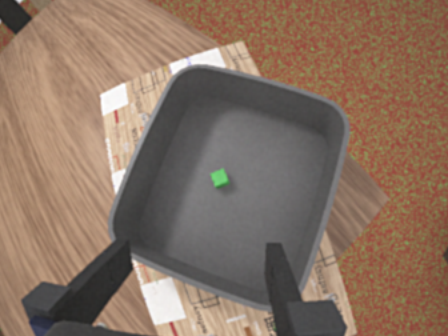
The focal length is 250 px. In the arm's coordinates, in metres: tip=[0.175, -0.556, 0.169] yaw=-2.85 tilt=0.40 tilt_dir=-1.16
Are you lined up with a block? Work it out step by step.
Block: at (220, 179)
Going straight down, the gripper lands at: (222, 249)
Error right in the picture ≈ -0.003 m
Error up in the picture ≈ 0.088 m
Picture right, in the arm's axes = (cos(yaw), sin(yaw)) = (cos(-2.85), sin(-2.85)) = (-0.958, -0.287)
Picture up, in the arm's axes = (-sin(yaw), cos(yaw)) = (0.287, -0.958)
Move = error right · picture right + error up · picture up = -0.003 · (-0.958, -0.287) + 0.088 · (0.287, -0.958) = (0.028, -0.083) m
Goal = tip + move = (0.175, -0.556) + (0.028, -0.083) = (0.203, -0.639) m
Distance to move = √(0.028² + (-0.083)²) = 0.088 m
Lined up (within 0.02 m)? 0.088 ≥ 0.02, so no
